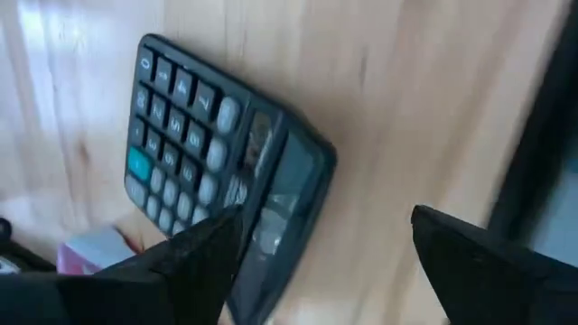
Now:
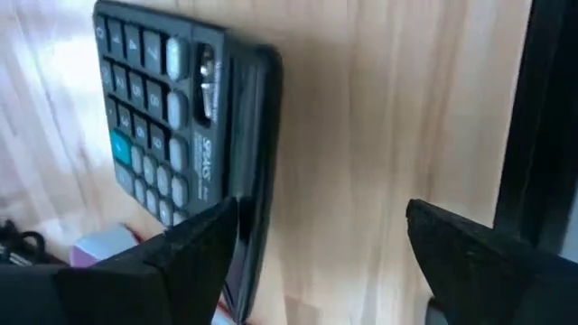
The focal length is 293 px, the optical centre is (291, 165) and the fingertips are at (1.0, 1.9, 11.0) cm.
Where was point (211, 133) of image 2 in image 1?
[250, 183]
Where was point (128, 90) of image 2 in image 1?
[165, 121]
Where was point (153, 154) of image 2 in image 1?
[179, 181]
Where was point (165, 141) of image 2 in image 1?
[197, 175]
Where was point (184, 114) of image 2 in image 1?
[225, 160]
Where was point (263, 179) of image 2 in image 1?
[298, 232]
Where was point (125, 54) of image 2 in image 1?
[171, 91]
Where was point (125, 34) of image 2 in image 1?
[175, 75]
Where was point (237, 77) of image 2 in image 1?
[288, 148]
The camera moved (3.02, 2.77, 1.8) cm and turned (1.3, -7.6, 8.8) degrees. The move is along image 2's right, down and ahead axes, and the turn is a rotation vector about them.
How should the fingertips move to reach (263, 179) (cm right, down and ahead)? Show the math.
In image 1: (298, 232)
Lens distortion: small
Corrected for the turn = (298, 232) rotated by (-1.3, 7.6, -8.8) degrees = (348, 235)
Disparity in x = 348 - 263 = 85 px
Pixels from centre = 348 - 291 = 57 px
Depth = (focal length × move right - pixels from centre × move ahead) / disparity = (293 × 3.02 - 57 × 1.8) / 85 = (884.86 - 102.6) / 85 = 782.26 / 85 = 9.2 cm
Right of the camera = (x - centre x) × depth / focal length = (263 - 291) × 9.2 / 293 = -0.9 cm
Down from the camera = (y - centre y) × depth / focal length = (179 - 165) × 9.2 / 293 = 0.4 cm
From the fingertips = (right, down, depth) - fingertips = (-0.9, 0.4, 9.2) - (1.0, 1.9, 11.0) = (-1.9, -1.5, -1.8) cm
Between the fingers? no
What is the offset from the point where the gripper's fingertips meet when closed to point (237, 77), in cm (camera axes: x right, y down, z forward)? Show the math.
In image 1: (288, 148)
Lens distortion: small
Corrected for the turn = (288, 148) rotated by (-1.3, 7.6, -8.8) degrees = (325, 152)
Disparity in x = 325 - 237 = 88 px
Pixels from centre = 325 - 291 = 34 px
Depth = (focal length × move right - pixels from centre × move ahead) / disparity = (293 × 3.02 - 34 × 1.8) / 88 = (884.86 - 61.2) / 88 = 823.66 / 88 = 9.4 cm
Right of the camera = (x - centre x) × depth / focal length = (237 - 291) × 9.4 / 293 = -1.7 cm
Down from the camera = (y - centre y) × depth / focal length = (77 - 165) × 9.4 / 293 = -2.8 cm
From the fingertips = (right, down, depth) - fingertips = (-1.7, -2.8, 9.4) - (1.0, 1.9, 11.0) = (-2.7, -4.7, -1.6) cm
Between the fingers? no
